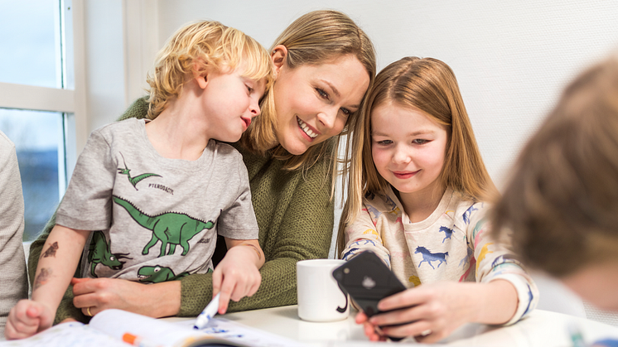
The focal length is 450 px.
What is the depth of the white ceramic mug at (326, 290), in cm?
67.5
